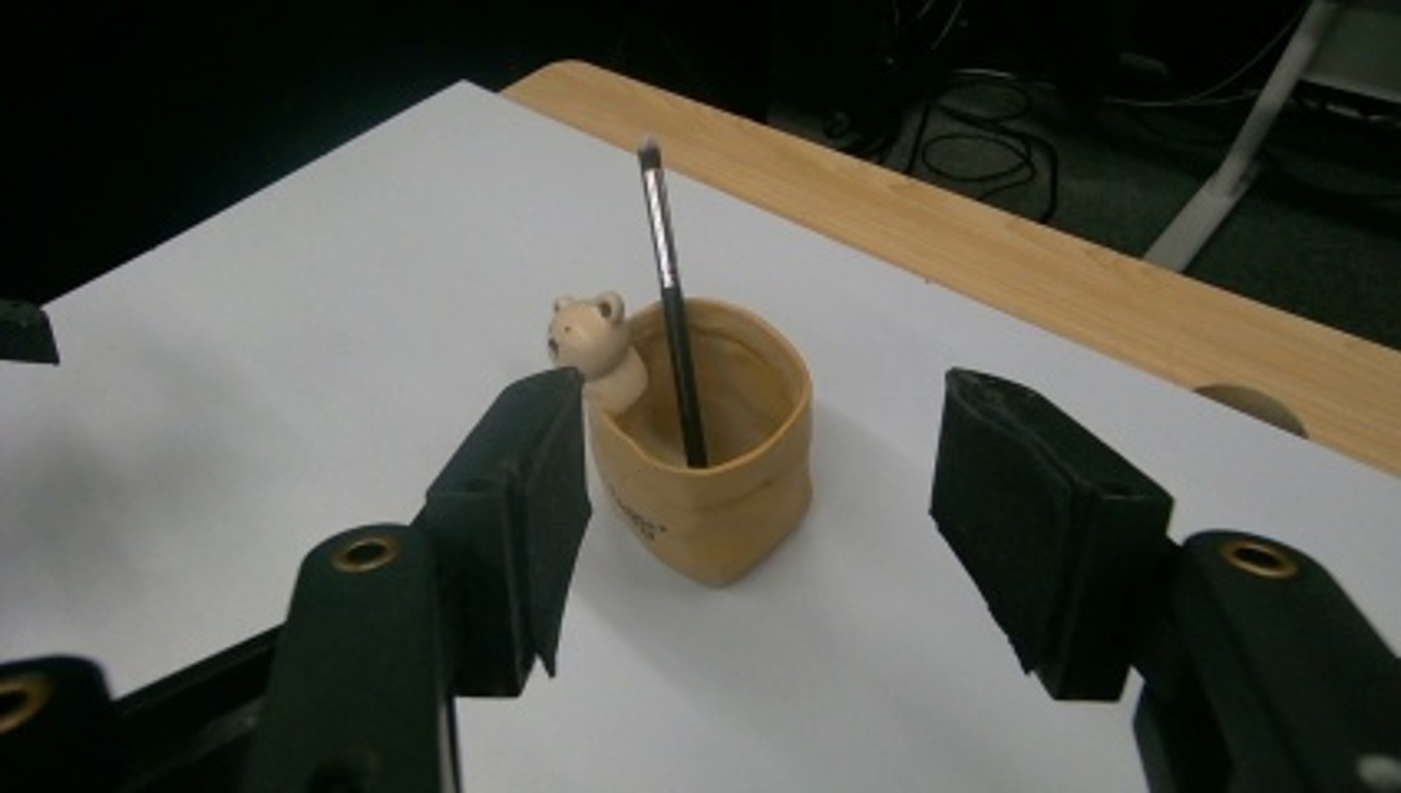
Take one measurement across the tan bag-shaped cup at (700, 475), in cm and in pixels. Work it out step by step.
Real size ≈ 9.8 cm
Opposite edges: (700, 302), (700, 579)
Size in pixels = 579 - 302 = 277 px
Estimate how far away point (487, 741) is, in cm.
24.0
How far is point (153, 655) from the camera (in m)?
0.272
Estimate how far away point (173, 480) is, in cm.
32.7
